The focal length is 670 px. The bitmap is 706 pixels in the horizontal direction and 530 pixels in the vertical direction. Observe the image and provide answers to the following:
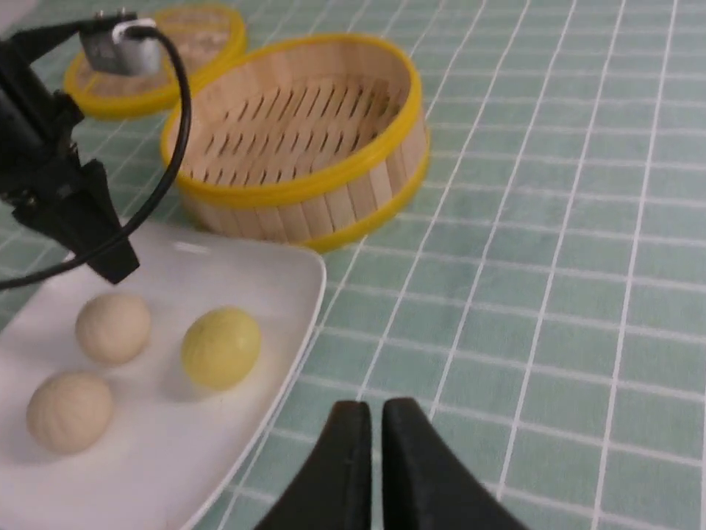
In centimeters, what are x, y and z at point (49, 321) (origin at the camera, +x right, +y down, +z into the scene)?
(-23.9, 4.4, 52.5)

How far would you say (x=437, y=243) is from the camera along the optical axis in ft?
1.67

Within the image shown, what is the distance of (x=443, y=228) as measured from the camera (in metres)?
0.52

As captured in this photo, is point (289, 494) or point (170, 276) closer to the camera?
point (289, 494)

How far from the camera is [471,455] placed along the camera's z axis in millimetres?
380

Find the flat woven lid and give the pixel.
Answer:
(184,43)

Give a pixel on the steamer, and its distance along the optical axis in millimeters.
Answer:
[301,185], 481 millimeters

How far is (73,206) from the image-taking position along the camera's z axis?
0.37 m

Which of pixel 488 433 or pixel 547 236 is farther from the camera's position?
pixel 547 236

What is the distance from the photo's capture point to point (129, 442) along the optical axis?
430mm

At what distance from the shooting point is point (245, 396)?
436mm

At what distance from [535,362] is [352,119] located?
288mm

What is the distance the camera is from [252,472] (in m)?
0.40

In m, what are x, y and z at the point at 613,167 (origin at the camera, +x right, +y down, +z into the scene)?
(0.203, -0.076, 0.526)

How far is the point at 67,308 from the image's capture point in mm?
531

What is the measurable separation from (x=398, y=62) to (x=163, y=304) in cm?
28.3

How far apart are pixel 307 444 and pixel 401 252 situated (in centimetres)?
17.0

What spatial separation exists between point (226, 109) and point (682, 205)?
0.40 m

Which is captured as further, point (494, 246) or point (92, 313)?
point (494, 246)

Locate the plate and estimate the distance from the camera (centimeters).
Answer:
(272, 272), 50.3 centimeters
